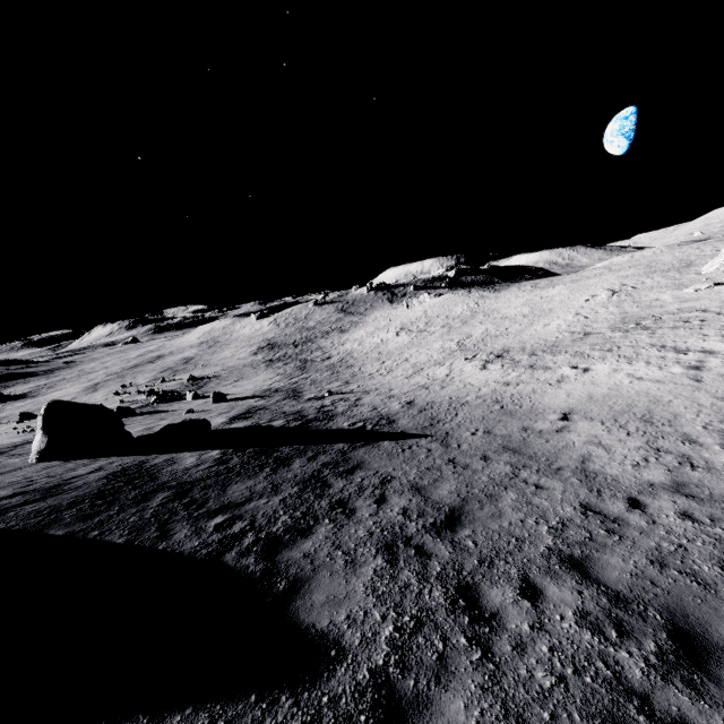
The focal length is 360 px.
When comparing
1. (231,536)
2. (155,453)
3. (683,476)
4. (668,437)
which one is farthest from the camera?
(155,453)

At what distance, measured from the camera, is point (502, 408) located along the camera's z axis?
16.7 m

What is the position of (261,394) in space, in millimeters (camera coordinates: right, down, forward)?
(-9878, 3181, 35719)

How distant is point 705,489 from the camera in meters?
8.30

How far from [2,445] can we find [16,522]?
70.7ft

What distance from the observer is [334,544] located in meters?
7.58

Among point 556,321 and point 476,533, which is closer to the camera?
point 476,533

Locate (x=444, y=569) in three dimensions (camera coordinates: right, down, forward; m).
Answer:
(1.49, 3.78, 6.59)

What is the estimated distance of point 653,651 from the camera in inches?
186

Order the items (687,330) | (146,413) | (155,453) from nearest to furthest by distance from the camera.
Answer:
1. (155,453)
2. (687,330)
3. (146,413)

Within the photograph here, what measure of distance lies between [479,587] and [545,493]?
13.1ft

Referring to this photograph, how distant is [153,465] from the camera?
13250 mm

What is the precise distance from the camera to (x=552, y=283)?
56.8m

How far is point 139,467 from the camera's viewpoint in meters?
13.1

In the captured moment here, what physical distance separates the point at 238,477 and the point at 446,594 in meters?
7.65

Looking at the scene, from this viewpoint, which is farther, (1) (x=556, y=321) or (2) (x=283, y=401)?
(1) (x=556, y=321)

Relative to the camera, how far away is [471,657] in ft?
15.9

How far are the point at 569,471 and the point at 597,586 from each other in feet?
15.2

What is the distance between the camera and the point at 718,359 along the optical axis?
53.4 feet

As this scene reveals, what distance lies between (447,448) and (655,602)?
24.5 feet

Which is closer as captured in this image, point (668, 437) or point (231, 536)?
point (231, 536)

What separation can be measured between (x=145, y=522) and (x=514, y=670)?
845 cm

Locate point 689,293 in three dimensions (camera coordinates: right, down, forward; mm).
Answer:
(27169, -5678, 30031)
